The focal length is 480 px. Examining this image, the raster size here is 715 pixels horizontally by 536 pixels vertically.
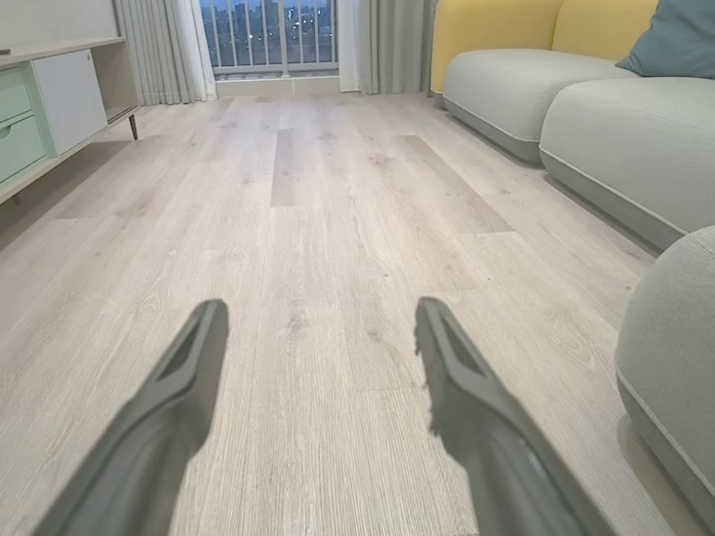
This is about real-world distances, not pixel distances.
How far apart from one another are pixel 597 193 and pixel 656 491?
3.239 ft

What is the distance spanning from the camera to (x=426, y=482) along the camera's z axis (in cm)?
67.6

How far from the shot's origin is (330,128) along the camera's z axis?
256.7 centimetres

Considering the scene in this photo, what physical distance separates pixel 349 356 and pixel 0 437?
1.958 ft

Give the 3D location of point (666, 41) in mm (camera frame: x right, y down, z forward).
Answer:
(1067, -785, 1647)

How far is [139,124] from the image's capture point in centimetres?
275.6

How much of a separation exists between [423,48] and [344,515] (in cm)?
345.8

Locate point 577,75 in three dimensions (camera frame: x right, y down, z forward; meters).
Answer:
(0.793, -0.697, 1.733)

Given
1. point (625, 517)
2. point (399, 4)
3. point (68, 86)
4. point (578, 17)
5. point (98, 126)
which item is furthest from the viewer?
point (399, 4)

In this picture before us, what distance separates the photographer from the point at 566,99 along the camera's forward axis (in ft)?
5.252

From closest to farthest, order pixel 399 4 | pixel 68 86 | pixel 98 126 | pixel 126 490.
pixel 126 490, pixel 68 86, pixel 98 126, pixel 399 4

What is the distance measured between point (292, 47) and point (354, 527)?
140.04 inches

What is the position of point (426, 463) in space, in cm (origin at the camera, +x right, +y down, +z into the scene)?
(9.9, 28.4, 70.5)

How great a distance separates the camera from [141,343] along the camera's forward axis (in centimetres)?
94.8

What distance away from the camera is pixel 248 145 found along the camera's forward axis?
7.449 ft

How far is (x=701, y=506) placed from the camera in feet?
1.805

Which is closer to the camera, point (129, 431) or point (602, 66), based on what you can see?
point (129, 431)

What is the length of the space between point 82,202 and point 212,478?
1.358 metres

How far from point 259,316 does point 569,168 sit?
3.696ft

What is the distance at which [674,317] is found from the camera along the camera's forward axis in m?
0.577

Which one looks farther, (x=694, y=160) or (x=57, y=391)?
(x=694, y=160)

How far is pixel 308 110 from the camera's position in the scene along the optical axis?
302.7 cm

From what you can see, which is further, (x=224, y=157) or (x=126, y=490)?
(x=224, y=157)
